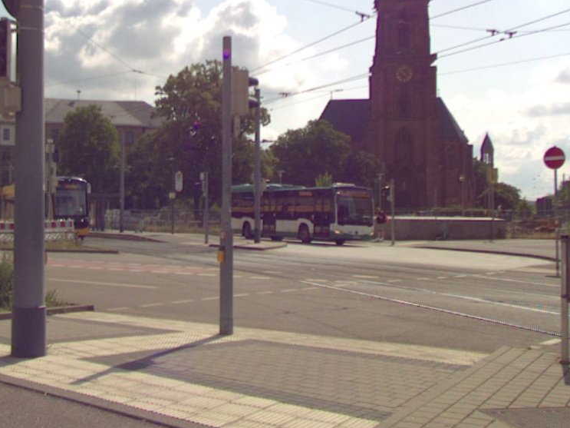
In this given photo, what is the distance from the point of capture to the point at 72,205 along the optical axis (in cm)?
4086

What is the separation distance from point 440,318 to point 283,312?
2.25m

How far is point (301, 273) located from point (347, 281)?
7.80ft

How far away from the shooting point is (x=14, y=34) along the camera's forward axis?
6994 mm

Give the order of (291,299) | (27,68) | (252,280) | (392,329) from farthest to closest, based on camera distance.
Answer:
(252,280) > (291,299) > (392,329) > (27,68)

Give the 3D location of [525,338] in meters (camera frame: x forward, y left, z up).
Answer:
(9.68, -2.77, -1.41)

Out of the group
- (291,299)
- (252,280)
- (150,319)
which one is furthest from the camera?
(252,280)

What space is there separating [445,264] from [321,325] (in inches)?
602

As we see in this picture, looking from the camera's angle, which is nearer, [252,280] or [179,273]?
[252,280]

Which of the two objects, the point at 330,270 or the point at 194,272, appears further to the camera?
the point at 330,270

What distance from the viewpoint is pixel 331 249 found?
3762 centimetres

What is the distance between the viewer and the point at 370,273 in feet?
66.3

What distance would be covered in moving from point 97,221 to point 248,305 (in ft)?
154

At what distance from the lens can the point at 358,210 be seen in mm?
40299

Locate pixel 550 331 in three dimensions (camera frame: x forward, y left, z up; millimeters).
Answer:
(10100, -3172, -1383)

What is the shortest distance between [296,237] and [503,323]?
3103 centimetres

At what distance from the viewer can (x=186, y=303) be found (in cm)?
1287

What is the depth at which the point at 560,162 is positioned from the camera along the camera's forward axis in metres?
22.2

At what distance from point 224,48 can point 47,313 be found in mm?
4426

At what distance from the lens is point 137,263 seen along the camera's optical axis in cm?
2292

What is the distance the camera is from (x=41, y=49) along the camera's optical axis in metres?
7.09

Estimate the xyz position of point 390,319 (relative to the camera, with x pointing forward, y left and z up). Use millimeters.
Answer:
(11132, -1429, -1422)
